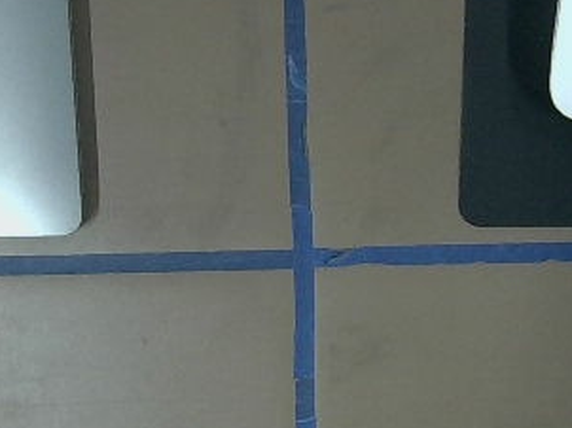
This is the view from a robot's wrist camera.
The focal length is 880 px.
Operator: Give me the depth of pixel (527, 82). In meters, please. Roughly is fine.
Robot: About 0.42 m.
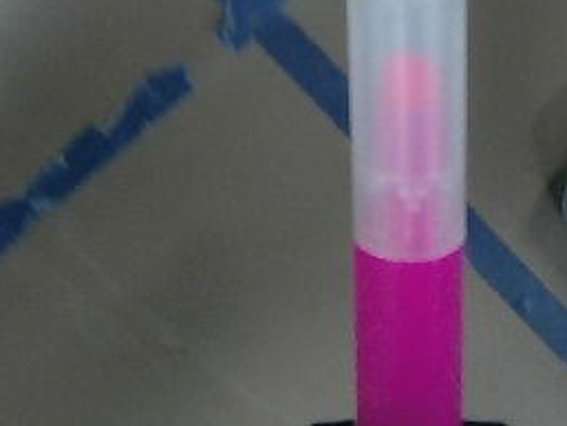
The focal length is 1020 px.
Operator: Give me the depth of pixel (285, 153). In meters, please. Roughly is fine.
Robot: About 0.25 m.
